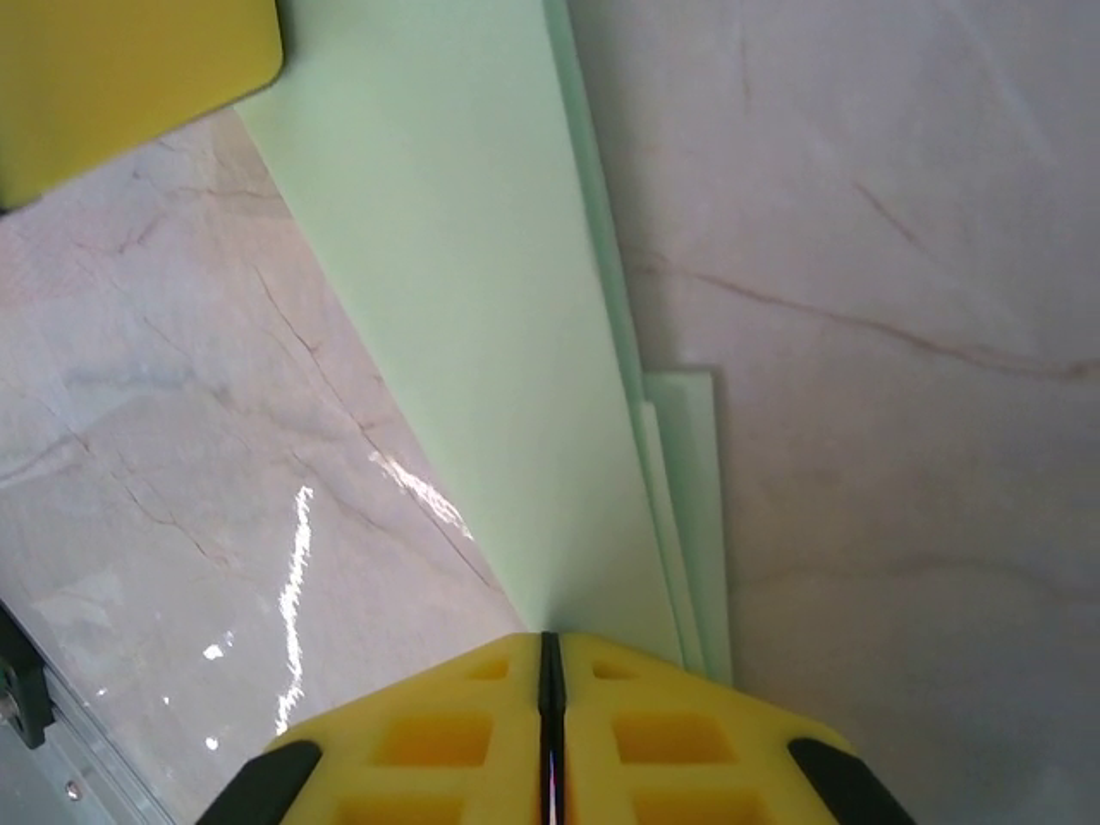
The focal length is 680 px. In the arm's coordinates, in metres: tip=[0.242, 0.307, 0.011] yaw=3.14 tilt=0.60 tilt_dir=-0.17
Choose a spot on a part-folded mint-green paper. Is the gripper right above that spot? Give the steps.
Part-folded mint-green paper: pixel (409, 129)
Where the gripper would land: (564, 657)
Error right in the picture ≈ -0.018 m
Error up in the picture ≈ 0.069 m
Picture right, in the arm's axes = (cos(yaw), sin(yaw)) = (cos(3.14), sin(3.14)) = (-1.000, 0.002)
Picture up, in the arm's axes = (-sin(yaw), cos(yaw)) = (-0.002, -1.000)
Move = error right × picture right + error up × picture up = -0.018 × (-1.000, 0.002) + 0.069 × (-0.002, -1.000) = (0.018, -0.069) m
New position = tip + move = (0.242, 0.307) + (0.018, -0.069) = (0.260, 0.238) m
Length of the move = √(0.018² + (-0.069)²) = 0.071 m
Lined up (within 0.02 m)? 0.071 ≥ 0.02, so no
